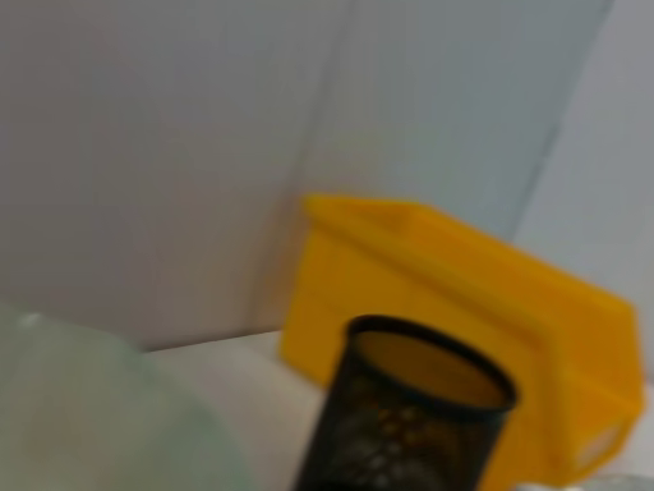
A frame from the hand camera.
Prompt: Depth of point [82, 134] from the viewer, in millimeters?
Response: 389 mm.

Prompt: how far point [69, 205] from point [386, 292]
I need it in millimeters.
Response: 187 mm.

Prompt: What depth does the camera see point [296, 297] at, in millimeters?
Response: 516 mm.

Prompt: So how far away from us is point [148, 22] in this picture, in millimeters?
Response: 392 mm.

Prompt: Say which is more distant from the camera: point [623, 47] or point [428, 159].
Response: Point [623, 47].

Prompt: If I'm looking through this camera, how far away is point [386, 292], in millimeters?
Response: 469 mm.

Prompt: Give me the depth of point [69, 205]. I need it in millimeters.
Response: 400 mm.

